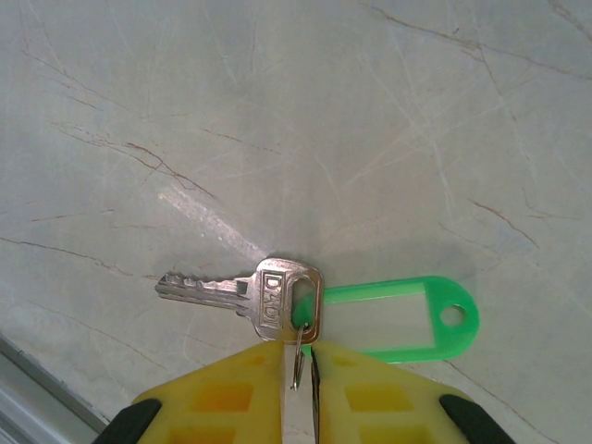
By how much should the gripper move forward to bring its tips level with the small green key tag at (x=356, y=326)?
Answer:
0.4 in more.
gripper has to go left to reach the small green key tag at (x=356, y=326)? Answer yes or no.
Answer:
No
